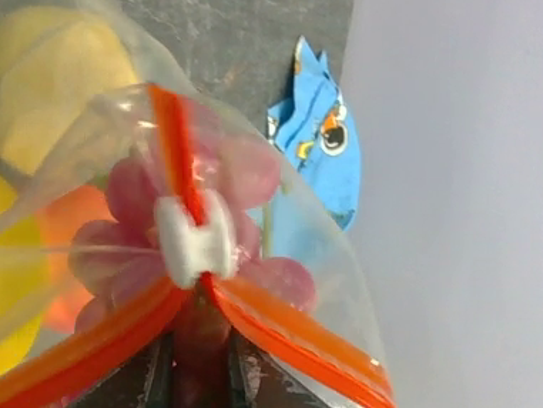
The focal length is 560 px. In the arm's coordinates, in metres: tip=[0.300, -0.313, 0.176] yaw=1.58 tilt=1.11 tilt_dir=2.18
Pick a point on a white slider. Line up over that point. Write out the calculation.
White slider: at (195, 237)
Where the gripper would land: (199, 324)
Error right in the picture ≈ -0.022 m
Error up in the picture ≈ 0.033 m
Picture right, in the arm's axes = (cos(yaw), sin(yaw)) = (cos(1.58), sin(1.58)) = (-0.009, 1.000)
Picture up, in the arm's axes = (-sin(yaw), cos(yaw)) = (-1.000, -0.009)
Move = error right · picture right + error up · picture up = -0.022 · (-0.009, 1.000) + 0.033 · (-1.000, -0.009) = (-0.033, -0.022) m
Target = tip + move = (0.300, -0.313) + (-0.033, -0.022) = (0.267, -0.335) m
Distance to move = √((-0.033)² + (-0.022)²) = 0.040 m
Lined up before the move (within 0.02 m)? 0.040 ≥ 0.02, so no
